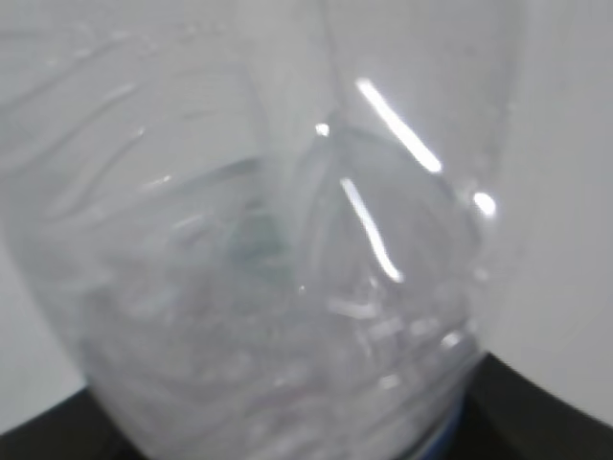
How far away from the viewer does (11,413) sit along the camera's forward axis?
251 mm

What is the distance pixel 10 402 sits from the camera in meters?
0.254

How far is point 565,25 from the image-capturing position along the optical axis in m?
0.318

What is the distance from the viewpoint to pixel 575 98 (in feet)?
0.973

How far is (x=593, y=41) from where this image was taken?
0.304 metres
